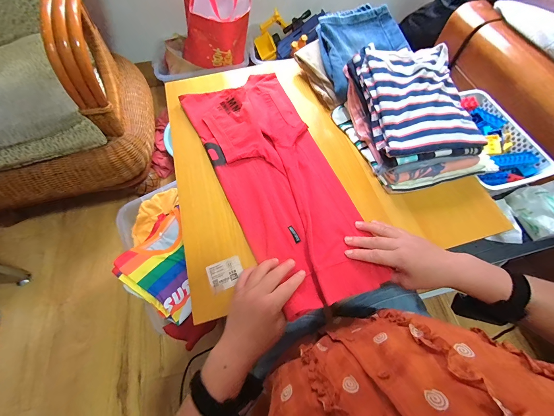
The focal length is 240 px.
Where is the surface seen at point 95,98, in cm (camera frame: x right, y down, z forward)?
(-50.5, -30.4, 67.4)

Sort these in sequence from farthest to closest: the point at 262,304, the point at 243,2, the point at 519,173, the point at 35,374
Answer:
the point at 243,2 > the point at 35,374 > the point at 519,173 > the point at 262,304

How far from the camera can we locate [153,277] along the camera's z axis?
651 millimetres

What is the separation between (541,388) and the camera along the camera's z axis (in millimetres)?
197

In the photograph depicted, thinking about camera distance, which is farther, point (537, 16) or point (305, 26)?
point (305, 26)

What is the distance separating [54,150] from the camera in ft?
2.347

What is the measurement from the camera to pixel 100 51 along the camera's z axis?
0.757 metres

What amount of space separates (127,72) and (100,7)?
41.7 cm

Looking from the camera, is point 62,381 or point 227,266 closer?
point 227,266

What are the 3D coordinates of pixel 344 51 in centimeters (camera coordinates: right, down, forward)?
(16.5, -38.0, 58.9)

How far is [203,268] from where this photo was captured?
1.388 ft

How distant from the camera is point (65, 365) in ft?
2.519

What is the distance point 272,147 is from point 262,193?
0.110 metres

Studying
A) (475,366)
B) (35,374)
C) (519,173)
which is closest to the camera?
(475,366)

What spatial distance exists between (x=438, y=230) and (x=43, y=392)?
1175 millimetres

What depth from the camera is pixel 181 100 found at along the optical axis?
0.587 m

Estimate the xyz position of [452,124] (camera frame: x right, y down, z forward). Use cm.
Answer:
(33.3, -15.9, 46.1)

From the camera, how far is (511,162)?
23.82 inches

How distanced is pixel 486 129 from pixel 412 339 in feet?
2.272

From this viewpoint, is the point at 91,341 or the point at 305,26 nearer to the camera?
the point at 91,341

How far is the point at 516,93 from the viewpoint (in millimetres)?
699

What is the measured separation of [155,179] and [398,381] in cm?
101.7

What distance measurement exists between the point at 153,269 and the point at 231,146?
0.400 metres
